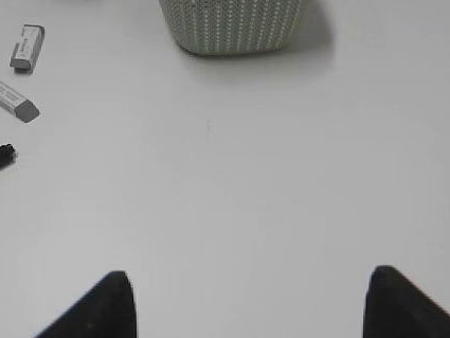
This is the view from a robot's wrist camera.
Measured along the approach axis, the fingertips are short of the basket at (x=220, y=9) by 0.368 metres.
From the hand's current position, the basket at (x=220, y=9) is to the left.
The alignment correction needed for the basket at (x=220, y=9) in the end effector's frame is 0.021 metres left and 0.039 metres up.
